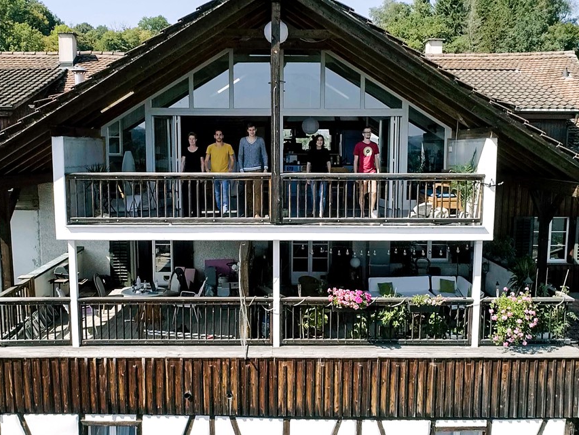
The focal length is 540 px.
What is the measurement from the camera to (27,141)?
9347mm

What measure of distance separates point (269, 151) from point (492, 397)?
7.09 meters

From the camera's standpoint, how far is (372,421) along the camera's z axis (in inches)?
396

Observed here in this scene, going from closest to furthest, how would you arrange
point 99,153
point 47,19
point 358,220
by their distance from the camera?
1. point 358,220
2. point 99,153
3. point 47,19

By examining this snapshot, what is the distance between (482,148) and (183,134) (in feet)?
21.8

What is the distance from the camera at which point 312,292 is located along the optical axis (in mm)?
11955

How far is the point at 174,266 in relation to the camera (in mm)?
13799

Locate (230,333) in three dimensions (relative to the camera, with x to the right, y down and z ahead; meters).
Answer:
(-1.19, 2.33, 10.87)

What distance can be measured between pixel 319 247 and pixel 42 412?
7.41 meters

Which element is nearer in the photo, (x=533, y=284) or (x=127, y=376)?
(x=127, y=376)

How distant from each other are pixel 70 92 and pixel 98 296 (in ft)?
18.1

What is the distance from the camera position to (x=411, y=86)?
35.2 feet

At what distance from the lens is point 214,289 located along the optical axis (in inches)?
507

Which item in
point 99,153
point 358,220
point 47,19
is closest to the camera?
point 358,220

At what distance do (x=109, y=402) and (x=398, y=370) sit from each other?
17.7 ft

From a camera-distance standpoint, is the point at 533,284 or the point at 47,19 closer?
the point at 533,284

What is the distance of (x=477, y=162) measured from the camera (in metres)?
10.4

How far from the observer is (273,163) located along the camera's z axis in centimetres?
935

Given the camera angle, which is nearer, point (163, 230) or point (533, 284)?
point (163, 230)

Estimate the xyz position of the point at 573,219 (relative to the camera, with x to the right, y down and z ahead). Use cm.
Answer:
(794, 7, 1515)

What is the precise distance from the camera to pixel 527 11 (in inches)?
1815

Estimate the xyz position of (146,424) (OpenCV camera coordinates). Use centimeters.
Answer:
(-268, 386, 1007)

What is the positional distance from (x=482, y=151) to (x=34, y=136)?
8.08 metres
